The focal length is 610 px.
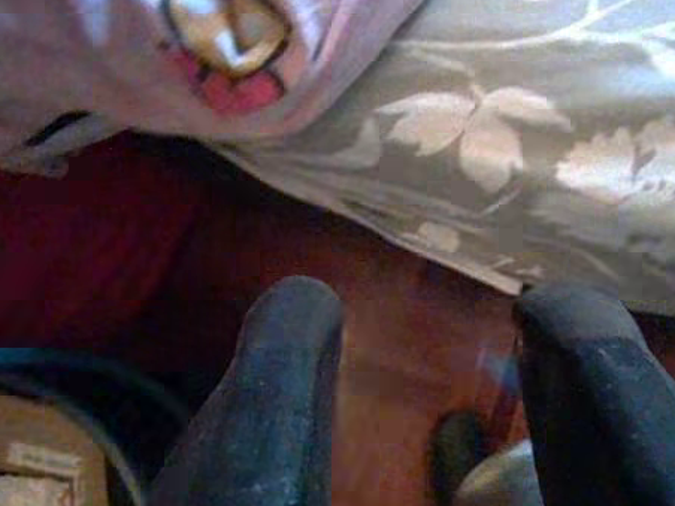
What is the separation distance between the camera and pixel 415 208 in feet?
1.169

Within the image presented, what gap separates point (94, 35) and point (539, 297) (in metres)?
0.244

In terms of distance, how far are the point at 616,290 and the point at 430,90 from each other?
0.654ft

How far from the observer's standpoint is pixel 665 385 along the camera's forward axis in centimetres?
6.4

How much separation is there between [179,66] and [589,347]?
0.733 feet

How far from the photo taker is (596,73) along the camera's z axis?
25.8 cm

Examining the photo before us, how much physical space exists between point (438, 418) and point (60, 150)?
470mm

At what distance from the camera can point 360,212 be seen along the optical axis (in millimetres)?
442

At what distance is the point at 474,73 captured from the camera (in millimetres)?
271

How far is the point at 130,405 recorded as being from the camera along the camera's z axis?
496 millimetres

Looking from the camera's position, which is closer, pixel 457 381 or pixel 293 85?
pixel 293 85

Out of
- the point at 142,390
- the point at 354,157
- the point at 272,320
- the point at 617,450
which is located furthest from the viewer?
the point at 142,390

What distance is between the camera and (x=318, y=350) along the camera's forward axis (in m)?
0.078

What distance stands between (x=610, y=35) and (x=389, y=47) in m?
0.097

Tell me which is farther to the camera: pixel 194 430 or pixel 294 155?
pixel 294 155

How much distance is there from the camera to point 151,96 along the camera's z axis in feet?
0.906

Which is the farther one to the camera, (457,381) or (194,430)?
(457,381)

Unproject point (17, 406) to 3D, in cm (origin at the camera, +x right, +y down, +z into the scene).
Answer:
(-25.7, 12.4, 49.6)

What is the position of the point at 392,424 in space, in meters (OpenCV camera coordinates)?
(0.062, 0.198, 0.686)

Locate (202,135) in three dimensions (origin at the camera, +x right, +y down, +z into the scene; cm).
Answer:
(-6.5, -5.6, 29.5)

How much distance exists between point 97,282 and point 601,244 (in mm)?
488

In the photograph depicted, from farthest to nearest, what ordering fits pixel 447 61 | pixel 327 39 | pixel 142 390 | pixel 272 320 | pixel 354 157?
pixel 142 390
pixel 354 157
pixel 447 61
pixel 327 39
pixel 272 320

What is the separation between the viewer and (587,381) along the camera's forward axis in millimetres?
67
